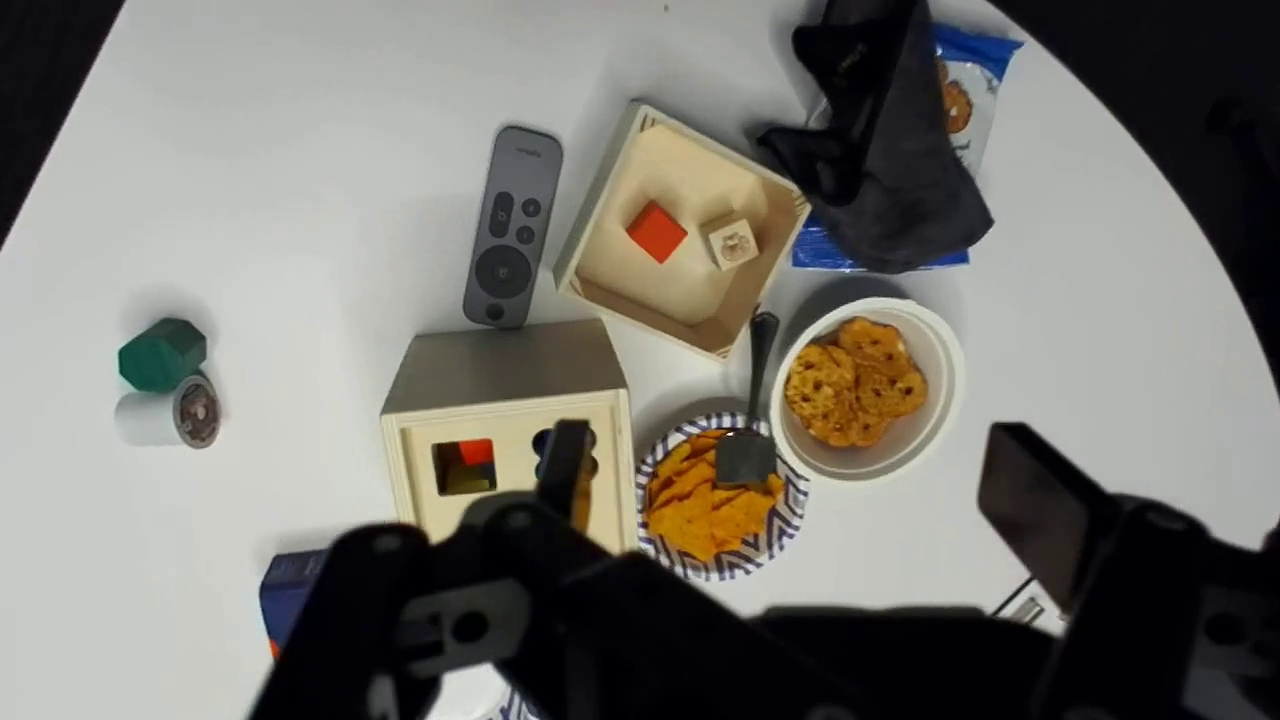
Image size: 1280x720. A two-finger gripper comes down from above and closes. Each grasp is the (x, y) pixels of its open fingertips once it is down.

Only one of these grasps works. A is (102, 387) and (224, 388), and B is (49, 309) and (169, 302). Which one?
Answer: A

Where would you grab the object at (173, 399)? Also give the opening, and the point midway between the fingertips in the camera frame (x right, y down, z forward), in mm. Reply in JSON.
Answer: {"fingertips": [[110, 377], [219, 386]], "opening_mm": 66, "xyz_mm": [-321, 13, 493]}

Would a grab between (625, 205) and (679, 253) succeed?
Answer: Yes

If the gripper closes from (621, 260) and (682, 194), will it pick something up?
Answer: Yes

